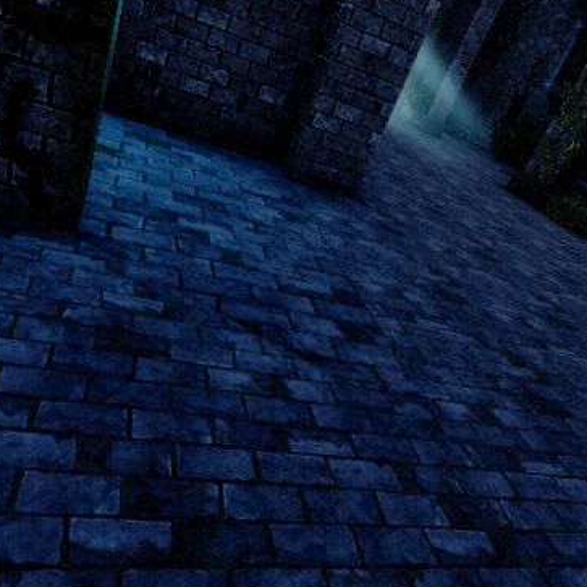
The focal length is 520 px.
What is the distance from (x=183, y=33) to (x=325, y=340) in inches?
170

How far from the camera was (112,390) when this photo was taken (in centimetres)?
236

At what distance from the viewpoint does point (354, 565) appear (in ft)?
6.68

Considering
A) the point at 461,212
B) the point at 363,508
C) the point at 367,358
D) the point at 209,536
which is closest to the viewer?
the point at 209,536

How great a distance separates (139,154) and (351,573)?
463 cm

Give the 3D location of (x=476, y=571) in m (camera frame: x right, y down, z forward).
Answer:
(0.79, 1.21, 2.24)

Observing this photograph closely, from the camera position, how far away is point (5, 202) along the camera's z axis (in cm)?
325

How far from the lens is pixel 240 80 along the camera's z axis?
6.30 m

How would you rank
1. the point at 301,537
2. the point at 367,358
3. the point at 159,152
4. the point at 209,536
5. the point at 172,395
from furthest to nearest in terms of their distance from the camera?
the point at 159,152
the point at 367,358
the point at 172,395
the point at 301,537
the point at 209,536

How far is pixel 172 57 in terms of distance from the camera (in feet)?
19.7

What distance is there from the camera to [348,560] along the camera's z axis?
2.05 metres

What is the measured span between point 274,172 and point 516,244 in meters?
4.08

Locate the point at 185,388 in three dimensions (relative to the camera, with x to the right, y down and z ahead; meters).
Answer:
(-0.54, 0.47, 2.55)

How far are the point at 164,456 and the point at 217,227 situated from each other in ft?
8.74

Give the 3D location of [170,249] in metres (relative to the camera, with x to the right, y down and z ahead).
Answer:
(-0.91, -0.32, 3.82)

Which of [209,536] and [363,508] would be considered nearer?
[209,536]

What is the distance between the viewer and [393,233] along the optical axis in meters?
6.20

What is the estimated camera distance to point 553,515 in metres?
2.76

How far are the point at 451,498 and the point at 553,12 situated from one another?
848 inches

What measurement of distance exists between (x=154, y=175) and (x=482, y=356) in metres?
3.40

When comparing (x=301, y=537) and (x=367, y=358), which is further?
(x=367, y=358)

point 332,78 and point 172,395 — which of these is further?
point 332,78

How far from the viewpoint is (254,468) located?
7.47ft
